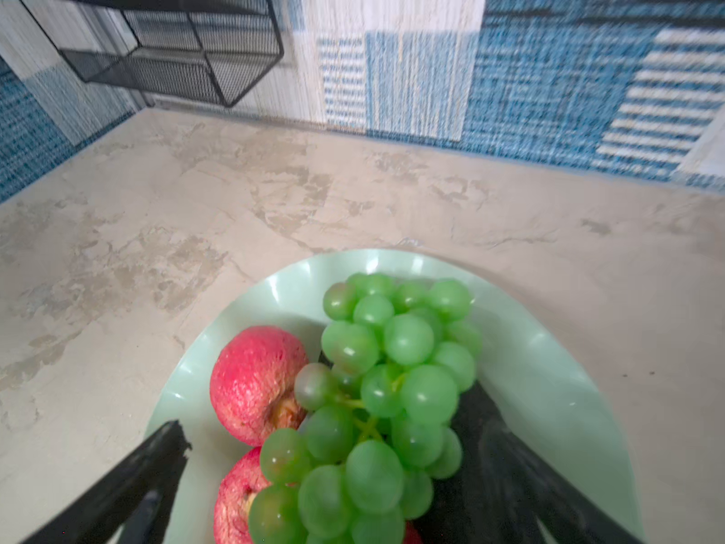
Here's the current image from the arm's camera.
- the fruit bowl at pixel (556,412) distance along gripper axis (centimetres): 3.9
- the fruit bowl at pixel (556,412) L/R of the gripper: right
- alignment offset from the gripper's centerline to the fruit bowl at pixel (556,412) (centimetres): 10.9 to the right / 3.7 down
